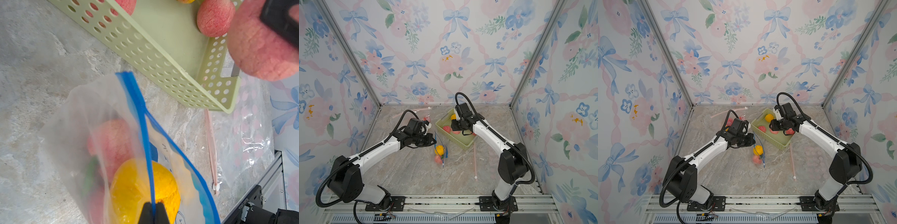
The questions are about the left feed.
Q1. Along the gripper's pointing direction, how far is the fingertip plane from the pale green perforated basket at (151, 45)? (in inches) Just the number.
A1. 4.7

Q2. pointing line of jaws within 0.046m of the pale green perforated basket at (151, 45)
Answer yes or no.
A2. no

